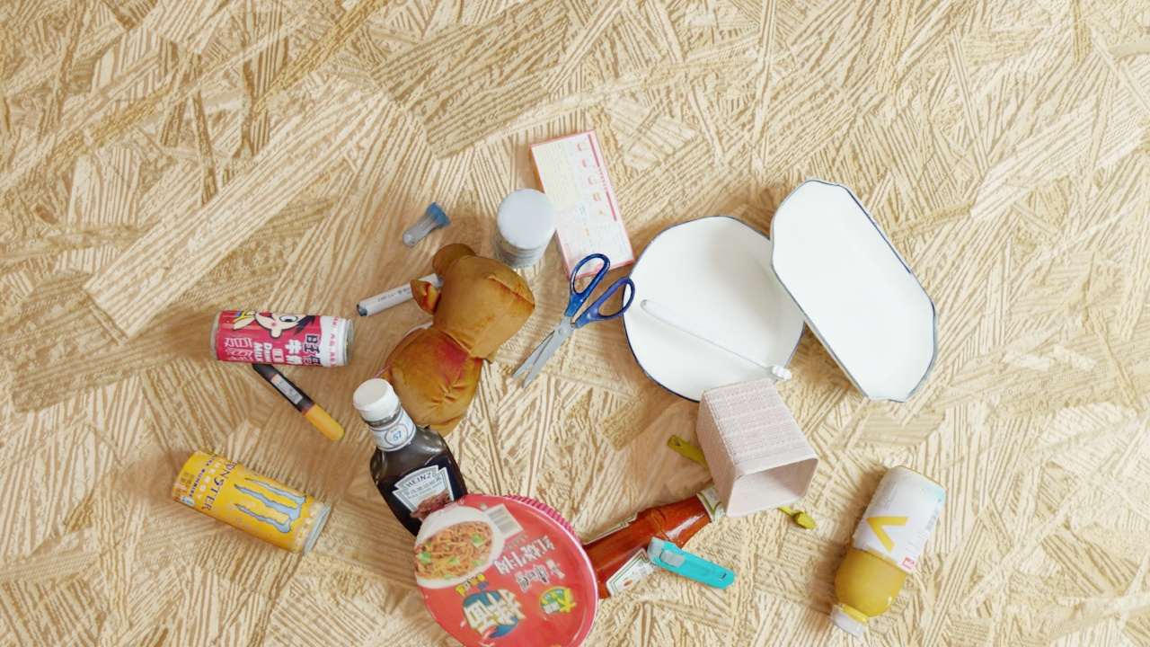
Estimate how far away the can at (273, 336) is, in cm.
85.4
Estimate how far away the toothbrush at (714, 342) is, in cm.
87.9
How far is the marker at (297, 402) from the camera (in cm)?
87.1
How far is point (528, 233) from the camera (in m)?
0.814
